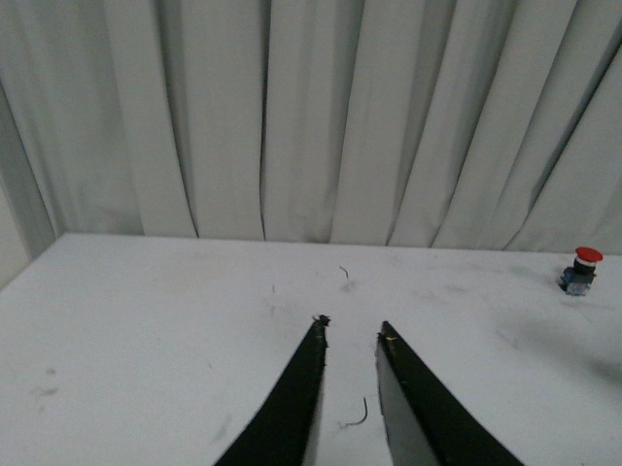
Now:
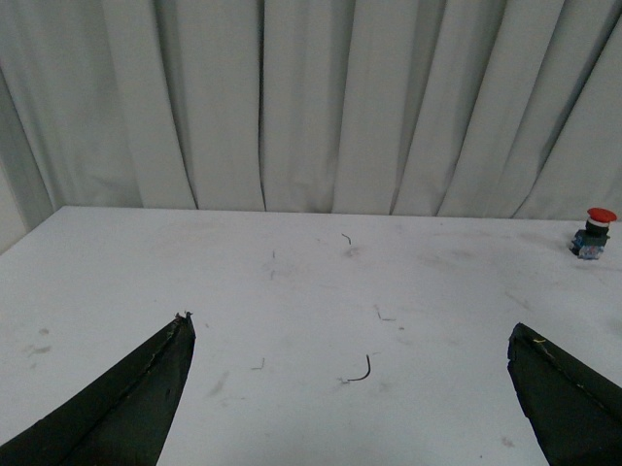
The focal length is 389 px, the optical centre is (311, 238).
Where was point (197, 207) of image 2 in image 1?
[198, 236]
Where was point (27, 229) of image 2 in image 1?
[30, 258]
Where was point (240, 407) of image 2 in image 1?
hidden
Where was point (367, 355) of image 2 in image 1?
[364, 398]
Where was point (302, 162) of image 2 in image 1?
[302, 196]
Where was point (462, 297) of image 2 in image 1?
[455, 336]
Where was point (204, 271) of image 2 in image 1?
[206, 306]
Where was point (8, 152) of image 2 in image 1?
[13, 184]
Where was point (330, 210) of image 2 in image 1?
[329, 240]
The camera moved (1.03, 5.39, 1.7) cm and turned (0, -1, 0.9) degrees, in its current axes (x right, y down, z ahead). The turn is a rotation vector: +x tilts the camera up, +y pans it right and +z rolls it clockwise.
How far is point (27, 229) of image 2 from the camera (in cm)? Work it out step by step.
In image 1: (30, 258)
Lens distortion: small
Corrected for the turn = (30, 258) rotated by (0, 1, -0.9) degrees = (41, 262)
Disparity in y = 262 − 229 = 33 px
Pixels from centre = 262 − 238 = 24 px
Depth = (focal length × move down − pixels from centre × move ahead) ÷ disparity = (389 × 5.39 − 24 × 1.7) ÷ 33 = (2096.71 − 40.8) ÷ 33 = 2055.91 ÷ 33 = 62.3 cm
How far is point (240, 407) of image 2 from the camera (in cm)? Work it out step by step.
In image 1: hidden, so can't triangulate
Estimated depth ≈ 36.2 cm
